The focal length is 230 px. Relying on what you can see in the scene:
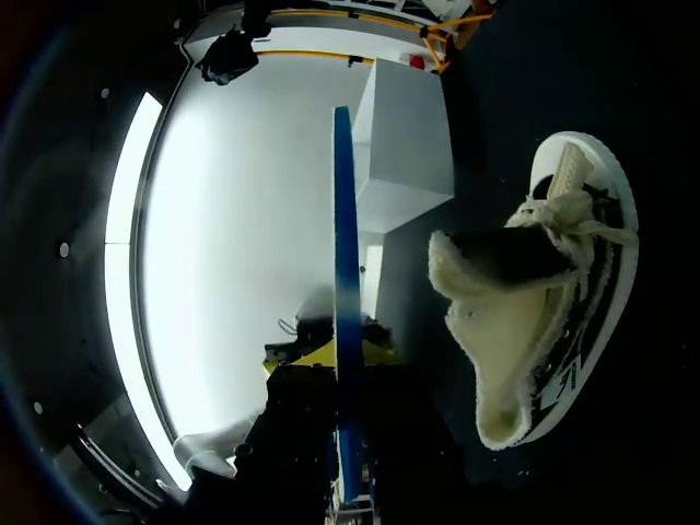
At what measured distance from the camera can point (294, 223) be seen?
4.841 ft

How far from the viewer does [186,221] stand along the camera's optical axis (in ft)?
4.520

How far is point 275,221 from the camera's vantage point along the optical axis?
1.459 m

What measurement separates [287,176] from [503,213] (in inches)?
58.20

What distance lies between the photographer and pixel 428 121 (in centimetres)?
33.0

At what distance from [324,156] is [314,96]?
0.575 meters

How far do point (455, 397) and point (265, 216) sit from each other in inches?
58.08

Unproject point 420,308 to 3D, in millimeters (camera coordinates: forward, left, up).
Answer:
(418, -130, -93)

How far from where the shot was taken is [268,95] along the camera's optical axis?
1.432 metres

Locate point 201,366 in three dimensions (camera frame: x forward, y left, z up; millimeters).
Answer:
(1383, 1166, -833)

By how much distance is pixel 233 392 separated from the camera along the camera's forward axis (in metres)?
1.409

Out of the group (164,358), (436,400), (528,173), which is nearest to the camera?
(528,173)

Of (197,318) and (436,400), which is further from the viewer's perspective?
(197,318)

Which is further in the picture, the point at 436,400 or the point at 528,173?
the point at 436,400

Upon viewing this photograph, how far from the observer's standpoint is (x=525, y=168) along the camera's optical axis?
0.590ft

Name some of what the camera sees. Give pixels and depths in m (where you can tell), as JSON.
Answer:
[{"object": "insole", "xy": [341, 253], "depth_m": 0.086}, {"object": "shoe", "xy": [547, 294]}]

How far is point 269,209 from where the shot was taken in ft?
4.765

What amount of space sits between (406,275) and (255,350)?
1.373 metres
